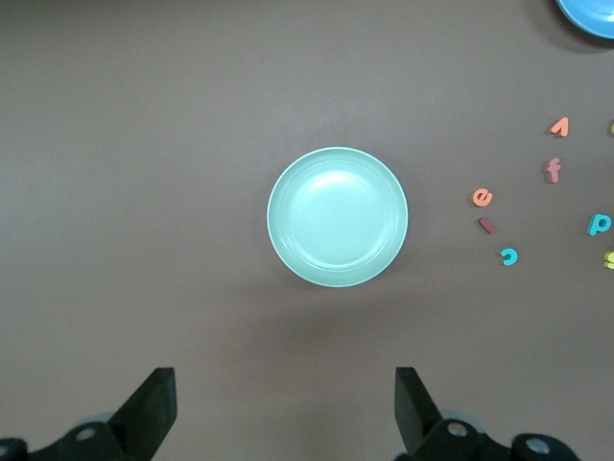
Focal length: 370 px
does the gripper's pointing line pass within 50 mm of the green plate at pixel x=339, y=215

no

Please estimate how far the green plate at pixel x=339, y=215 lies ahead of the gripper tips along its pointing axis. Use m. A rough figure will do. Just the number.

0.38

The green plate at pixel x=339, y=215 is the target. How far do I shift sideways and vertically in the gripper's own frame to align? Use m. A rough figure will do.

right: 0.05, then up: 0.06

